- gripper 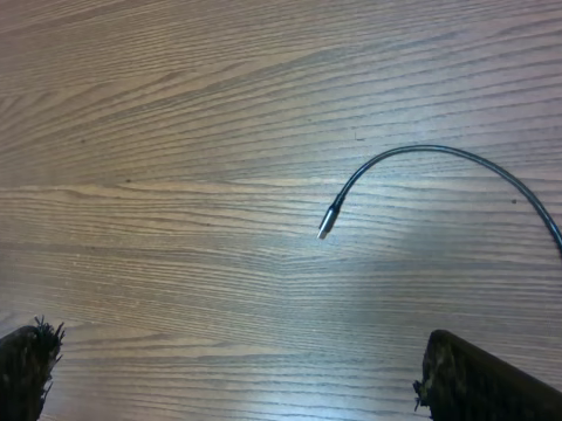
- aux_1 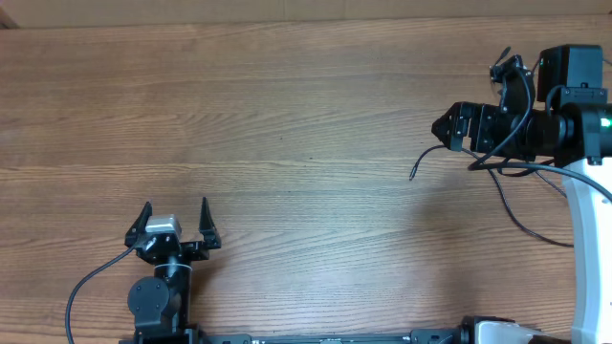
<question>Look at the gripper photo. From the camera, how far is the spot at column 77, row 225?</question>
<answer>43.0 cm</answer>
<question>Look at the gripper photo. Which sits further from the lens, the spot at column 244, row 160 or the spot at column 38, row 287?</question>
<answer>the spot at column 38, row 287</answer>
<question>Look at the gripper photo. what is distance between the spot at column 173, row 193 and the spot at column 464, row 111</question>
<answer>28.1 cm</answer>
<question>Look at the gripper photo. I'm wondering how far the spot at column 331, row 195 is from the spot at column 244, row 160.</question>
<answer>9.3 cm</answer>
